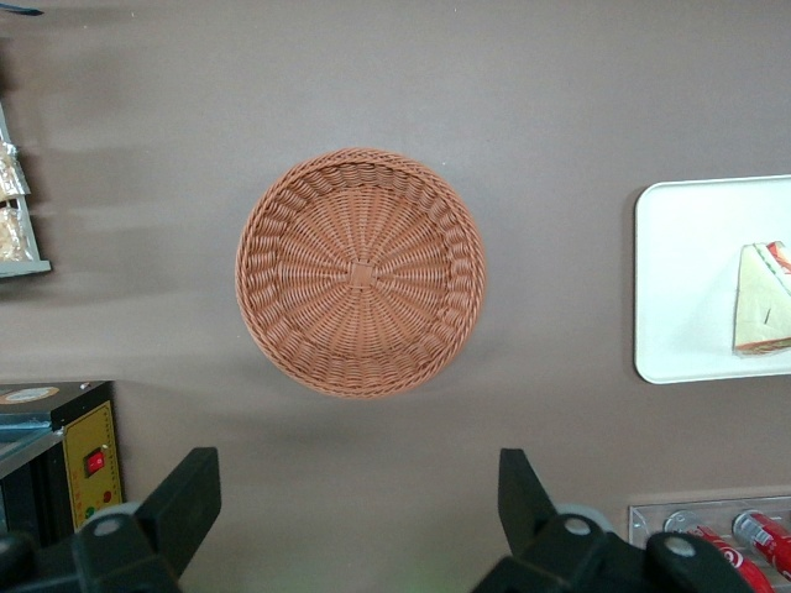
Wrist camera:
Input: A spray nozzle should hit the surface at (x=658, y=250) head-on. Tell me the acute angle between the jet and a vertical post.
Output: 0 degrees.
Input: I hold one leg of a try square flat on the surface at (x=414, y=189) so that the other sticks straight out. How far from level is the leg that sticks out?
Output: 31 degrees.
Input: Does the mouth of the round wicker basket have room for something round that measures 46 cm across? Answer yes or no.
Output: No.
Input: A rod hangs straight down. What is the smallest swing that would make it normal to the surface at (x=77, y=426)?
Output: 90 degrees.
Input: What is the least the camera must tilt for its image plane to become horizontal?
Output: 7 degrees.
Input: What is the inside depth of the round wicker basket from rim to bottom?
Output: 5 cm.
